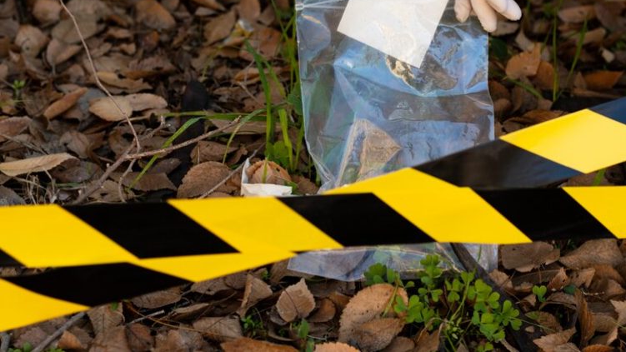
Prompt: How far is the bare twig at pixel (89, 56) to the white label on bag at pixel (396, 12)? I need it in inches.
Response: About 11.0 in.

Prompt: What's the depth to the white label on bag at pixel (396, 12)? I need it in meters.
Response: About 1.091 m.

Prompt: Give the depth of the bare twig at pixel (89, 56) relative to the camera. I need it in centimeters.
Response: About 110.2 cm.

